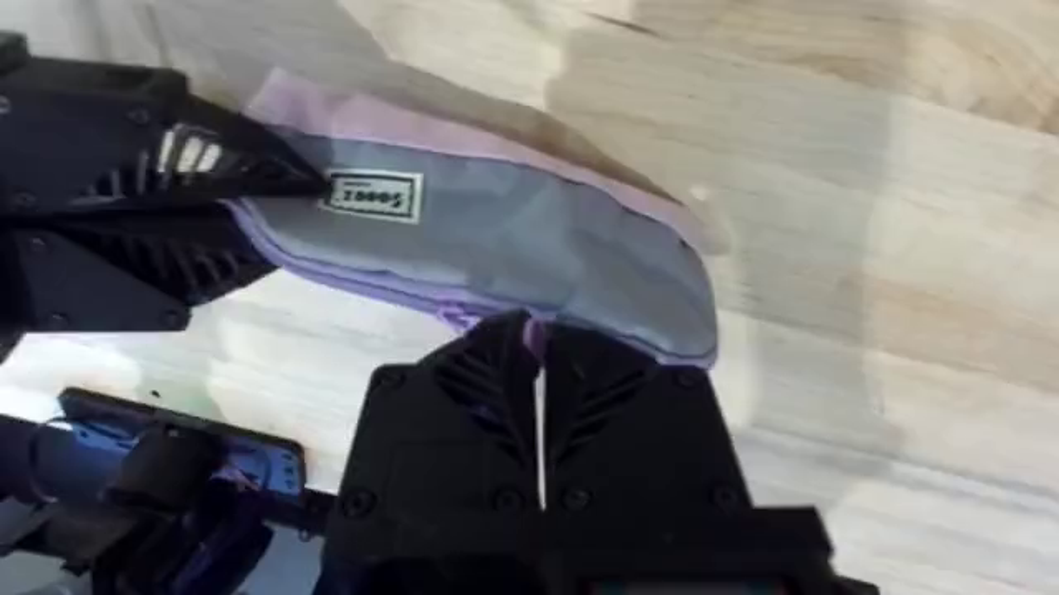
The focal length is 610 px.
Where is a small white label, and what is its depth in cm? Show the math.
Position in the image: (373, 192)
Edges: (332, 187), (420, 199)
Size in pixels = √((420 - 332)² + (199 - 187)²) = 89 px
Actual size ≈ 3.7 cm
Distance from the camera = focal length × actual size / size in pixels = 610 × 3.7 / 89 = 25.4 cm
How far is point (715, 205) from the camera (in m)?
0.303
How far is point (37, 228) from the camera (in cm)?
19.9
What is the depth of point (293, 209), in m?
0.236
